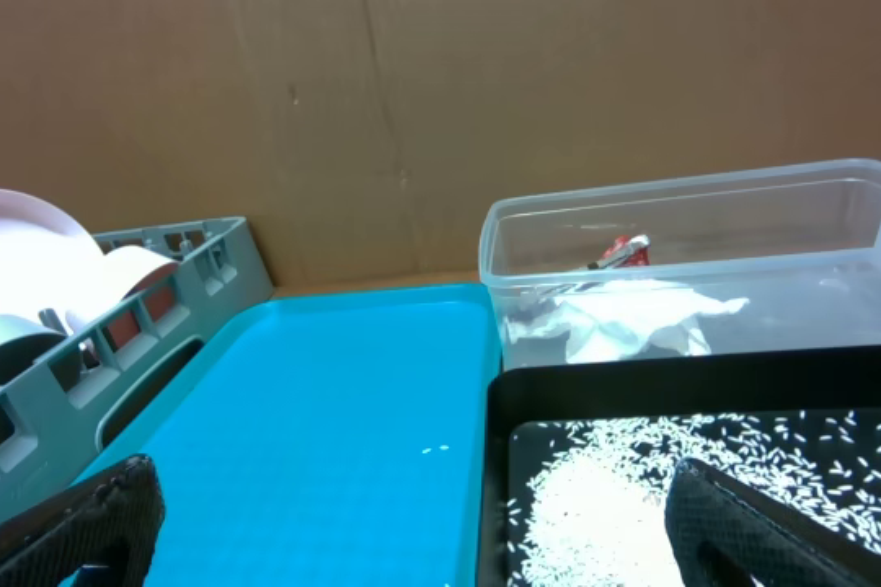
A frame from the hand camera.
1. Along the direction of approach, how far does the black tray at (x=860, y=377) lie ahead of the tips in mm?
Something like 200 mm.
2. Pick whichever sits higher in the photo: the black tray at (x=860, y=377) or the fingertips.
The black tray at (x=860, y=377) is higher in the photo.
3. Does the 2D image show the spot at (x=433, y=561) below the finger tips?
Yes.
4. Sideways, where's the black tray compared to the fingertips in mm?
It's 273 mm to the right.
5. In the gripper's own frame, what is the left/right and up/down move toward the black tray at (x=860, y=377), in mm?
It's 273 mm to the right and 109 mm down.
